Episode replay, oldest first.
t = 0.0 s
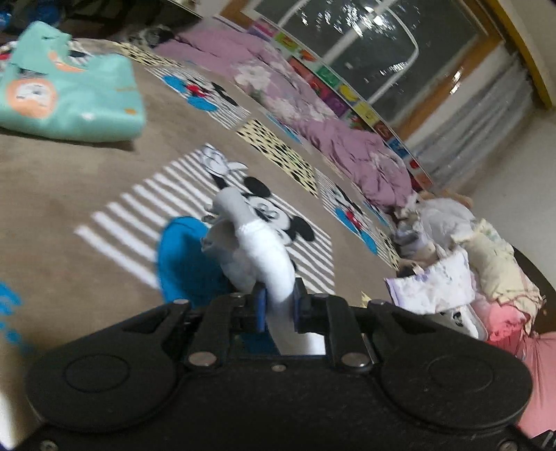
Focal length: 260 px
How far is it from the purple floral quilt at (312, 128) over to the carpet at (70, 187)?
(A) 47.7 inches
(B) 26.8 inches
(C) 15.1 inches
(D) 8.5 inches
A
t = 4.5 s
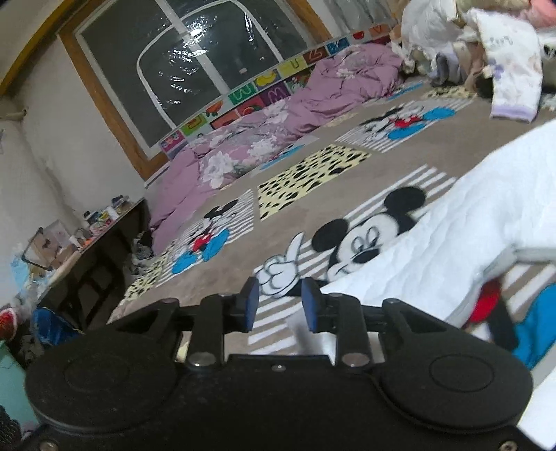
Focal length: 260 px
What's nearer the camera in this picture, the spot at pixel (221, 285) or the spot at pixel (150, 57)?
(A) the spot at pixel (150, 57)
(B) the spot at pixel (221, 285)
B
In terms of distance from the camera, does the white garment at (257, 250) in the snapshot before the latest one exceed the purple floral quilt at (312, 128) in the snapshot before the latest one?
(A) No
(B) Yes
A
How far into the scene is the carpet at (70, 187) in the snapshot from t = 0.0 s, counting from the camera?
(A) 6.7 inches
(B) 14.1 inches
A
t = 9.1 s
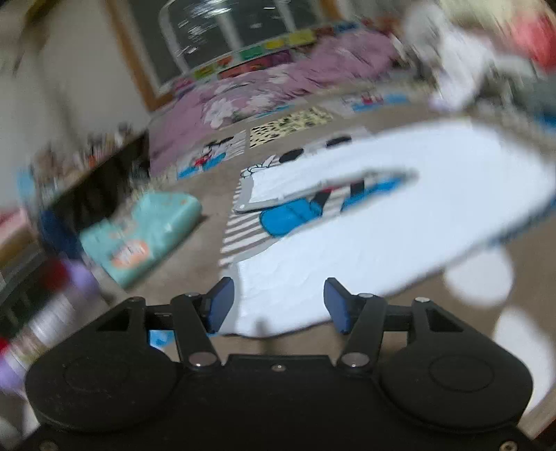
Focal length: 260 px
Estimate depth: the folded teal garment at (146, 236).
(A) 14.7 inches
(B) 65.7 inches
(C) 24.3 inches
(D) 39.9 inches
A
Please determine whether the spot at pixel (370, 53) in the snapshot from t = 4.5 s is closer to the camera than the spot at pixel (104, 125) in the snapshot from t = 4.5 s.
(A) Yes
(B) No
A
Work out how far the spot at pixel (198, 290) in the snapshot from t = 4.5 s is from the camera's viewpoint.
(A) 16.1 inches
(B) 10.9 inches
A
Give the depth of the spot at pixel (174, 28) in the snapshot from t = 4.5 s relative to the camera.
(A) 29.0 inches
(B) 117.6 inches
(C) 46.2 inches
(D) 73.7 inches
C
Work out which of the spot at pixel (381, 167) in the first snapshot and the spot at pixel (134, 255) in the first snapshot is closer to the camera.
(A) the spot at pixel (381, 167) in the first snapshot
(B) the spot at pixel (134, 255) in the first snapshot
B
